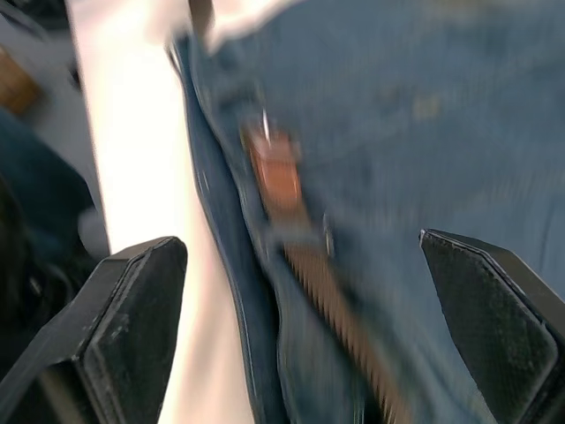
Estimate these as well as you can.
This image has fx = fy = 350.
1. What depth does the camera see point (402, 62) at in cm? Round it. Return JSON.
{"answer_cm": 24}
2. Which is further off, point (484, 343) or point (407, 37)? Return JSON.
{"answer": "point (407, 37)"}
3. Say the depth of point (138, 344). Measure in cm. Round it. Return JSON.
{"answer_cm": 7}
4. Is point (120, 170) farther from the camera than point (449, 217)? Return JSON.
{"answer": true}
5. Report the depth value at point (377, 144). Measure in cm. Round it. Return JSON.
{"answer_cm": 21}
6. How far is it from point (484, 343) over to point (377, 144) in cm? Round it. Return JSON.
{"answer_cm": 15}
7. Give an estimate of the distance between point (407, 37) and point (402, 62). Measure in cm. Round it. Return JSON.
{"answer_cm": 3}
